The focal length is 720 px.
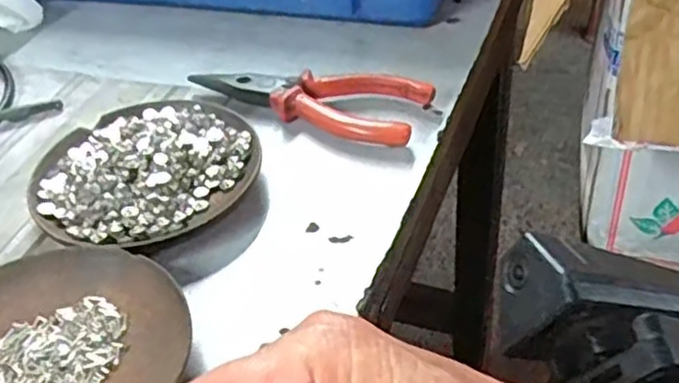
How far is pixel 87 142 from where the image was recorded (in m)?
0.387

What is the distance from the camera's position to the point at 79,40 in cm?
51.4

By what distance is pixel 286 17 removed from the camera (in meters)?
0.511

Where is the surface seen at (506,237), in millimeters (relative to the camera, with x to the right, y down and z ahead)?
(299, 83, 1294)

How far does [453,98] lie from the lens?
1.364 feet

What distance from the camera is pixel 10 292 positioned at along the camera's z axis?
309mm

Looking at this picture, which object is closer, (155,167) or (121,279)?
(121,279)

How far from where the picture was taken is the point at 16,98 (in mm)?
459

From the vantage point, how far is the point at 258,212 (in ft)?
1.172

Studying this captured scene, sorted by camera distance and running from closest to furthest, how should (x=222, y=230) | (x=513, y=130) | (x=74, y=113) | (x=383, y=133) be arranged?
(x=222, y=230)
(x=383, y=133)
(x=74, y=113)
(x=513, y=130)

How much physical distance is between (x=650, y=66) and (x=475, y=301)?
1.627 ft

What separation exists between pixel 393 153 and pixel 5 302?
0.651 ft

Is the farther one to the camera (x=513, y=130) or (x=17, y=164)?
(x=513, y=130)

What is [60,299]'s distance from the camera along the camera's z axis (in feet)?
1.004

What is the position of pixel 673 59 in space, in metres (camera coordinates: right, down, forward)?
(0.161, -0.064, 0.348)

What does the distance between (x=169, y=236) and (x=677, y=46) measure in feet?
0.841

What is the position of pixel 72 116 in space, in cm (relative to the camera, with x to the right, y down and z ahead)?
(-16.2, -4.5, 43.7)

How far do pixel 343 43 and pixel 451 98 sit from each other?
10.0 centimetres

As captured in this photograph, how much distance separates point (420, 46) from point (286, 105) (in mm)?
120

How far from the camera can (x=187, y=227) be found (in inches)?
13.16

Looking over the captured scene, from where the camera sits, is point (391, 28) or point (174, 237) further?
point (391, 28)

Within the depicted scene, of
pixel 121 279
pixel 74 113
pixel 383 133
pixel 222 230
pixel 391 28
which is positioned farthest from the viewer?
pixel 391 28

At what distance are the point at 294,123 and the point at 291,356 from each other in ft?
0.846
